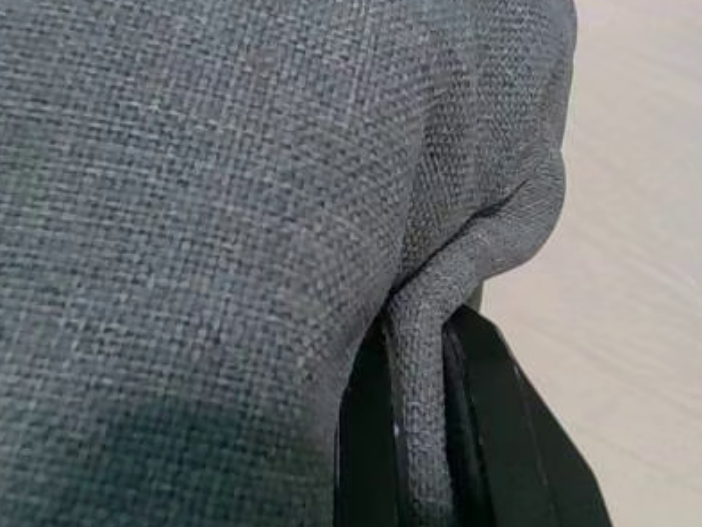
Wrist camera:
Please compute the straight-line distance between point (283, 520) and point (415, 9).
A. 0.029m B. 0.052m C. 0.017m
B
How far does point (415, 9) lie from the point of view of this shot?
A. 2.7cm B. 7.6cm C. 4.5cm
B
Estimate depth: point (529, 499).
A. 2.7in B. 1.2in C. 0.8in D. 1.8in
A
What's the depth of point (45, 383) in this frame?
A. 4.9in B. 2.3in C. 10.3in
B
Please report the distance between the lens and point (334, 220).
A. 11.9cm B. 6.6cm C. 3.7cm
B
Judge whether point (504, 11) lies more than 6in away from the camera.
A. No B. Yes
A
